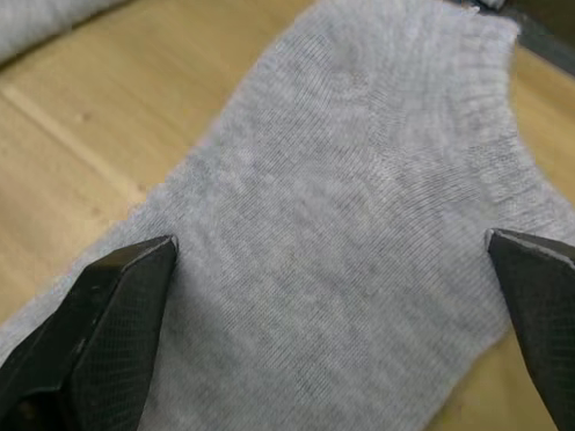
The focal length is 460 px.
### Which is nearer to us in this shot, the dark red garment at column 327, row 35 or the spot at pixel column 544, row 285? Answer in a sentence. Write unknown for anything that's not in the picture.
unknown

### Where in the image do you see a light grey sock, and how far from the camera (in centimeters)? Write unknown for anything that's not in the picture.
column 351, row 236, 11.1 centimeters

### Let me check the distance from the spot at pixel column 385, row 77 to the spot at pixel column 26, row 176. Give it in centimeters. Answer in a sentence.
I'd say 10.7 centimeters.

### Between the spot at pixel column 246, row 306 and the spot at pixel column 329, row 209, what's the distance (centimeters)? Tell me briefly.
approx 3.2 centimeters

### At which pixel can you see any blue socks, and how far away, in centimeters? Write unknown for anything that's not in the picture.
unknown

